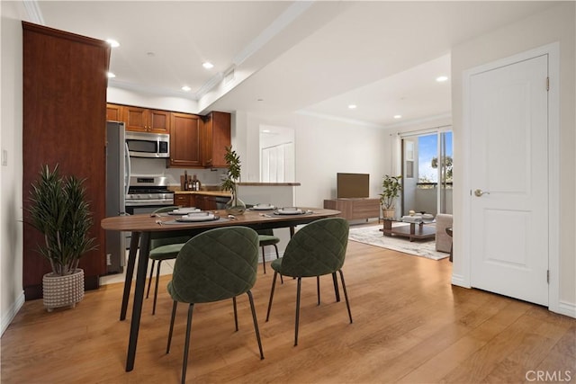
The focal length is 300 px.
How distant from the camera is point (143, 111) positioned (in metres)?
5.02

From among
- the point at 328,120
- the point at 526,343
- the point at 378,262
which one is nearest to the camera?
the point at 526,343

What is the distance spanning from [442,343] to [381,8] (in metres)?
2.40

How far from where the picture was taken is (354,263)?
147 inches

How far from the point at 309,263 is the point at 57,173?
233cm

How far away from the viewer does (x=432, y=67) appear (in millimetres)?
4211

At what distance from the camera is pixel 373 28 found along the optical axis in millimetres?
2543

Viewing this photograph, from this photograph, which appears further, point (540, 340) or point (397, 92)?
point (397, 92)

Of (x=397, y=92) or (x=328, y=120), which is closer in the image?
(x=397, y=92)

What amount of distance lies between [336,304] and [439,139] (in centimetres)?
615

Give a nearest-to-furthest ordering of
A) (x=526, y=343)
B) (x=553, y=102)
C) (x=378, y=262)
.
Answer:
(x=526, y=343) → (x=553, y=102) → (x=378, y=262)

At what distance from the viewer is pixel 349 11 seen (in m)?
2.31

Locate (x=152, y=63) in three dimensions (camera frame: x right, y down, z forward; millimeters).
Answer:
(-1829, -1738, 3998)

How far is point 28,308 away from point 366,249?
155 inches

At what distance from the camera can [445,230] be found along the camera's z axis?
430cm

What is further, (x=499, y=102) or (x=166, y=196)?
(x=166, y=196)

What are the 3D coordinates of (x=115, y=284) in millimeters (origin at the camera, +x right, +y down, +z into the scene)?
(-1722, 926, 2957)

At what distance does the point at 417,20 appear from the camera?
2.44m

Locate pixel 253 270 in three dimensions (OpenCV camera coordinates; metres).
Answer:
(-0.19, 0.43, 1.62)

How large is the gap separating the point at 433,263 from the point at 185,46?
4.02 meters

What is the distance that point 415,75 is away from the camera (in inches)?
178

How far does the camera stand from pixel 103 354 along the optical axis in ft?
5.65

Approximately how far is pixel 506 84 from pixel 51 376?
12.2ft
